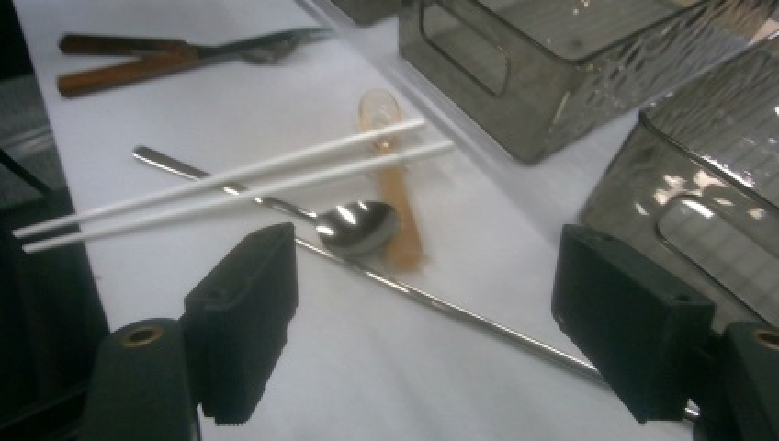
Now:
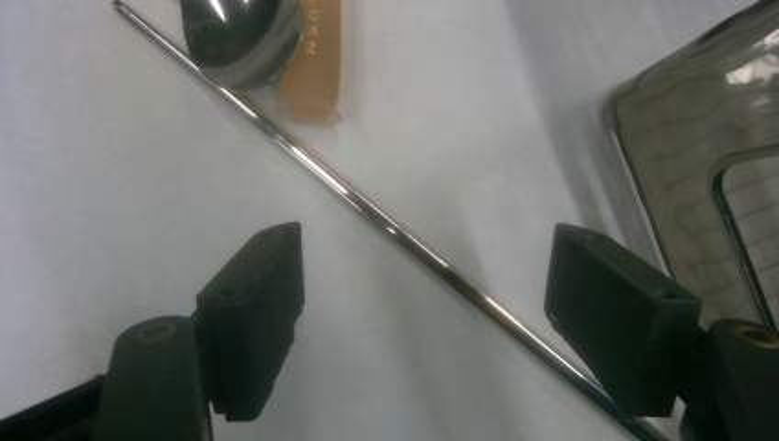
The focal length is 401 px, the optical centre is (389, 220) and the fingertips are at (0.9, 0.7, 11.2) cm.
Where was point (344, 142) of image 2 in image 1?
[430, 277]
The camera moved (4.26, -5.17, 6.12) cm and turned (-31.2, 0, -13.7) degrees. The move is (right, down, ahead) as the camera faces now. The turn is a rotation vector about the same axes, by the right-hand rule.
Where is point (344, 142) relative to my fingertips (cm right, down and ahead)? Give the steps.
Match in image 1: (430, 277)
Lens distortion: small
With the camera's turn undone = (430, 277) rotated by (31.2, 0, 13.7) degrees = (445, 60)
Parallax in x = 445 - 344 = 101 px
Pixels from centre = 445 - 389 = 56 px
Depth = (focal length · move right - pixels from centre · move ahead) / parallax = (401 · 4.26 - 56 · 6.12) / 101 = (1708.26 - 342.72) / 101 = 1365.54 / 101 = 13.5 cm
Right of the camera = (x - centre x) · depth / focal length = (344 - 389) · 13.5 / 401 = -1.5 cm
Down from the camera = (y - centre y) · depth / focal length = (142 - 220) · 13.5 / 401 = -2.6 cm
Offset = (right, down, depth) - fingertips = (-1.5, -2.6, 13.5) - (0.9, 0.7, 11.2) = (-2.4, -3.3, 2.3) cm
Between the fingers? no
